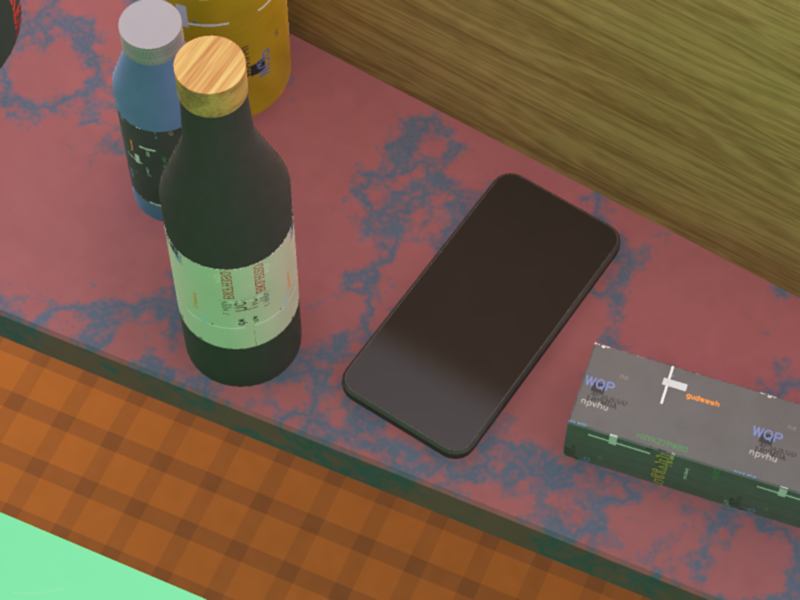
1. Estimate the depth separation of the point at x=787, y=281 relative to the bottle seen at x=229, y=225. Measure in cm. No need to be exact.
about 15 cm
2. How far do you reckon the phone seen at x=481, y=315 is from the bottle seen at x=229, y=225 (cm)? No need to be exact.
about 19 cm
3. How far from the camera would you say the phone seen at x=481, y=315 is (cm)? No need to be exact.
about 106 cm
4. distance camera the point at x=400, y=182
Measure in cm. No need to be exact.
about 111 cm
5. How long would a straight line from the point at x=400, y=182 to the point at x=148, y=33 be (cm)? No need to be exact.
about 19 cm
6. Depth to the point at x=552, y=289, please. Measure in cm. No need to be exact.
about 107 cm
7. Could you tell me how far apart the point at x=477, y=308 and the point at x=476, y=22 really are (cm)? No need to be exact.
about 15 cm
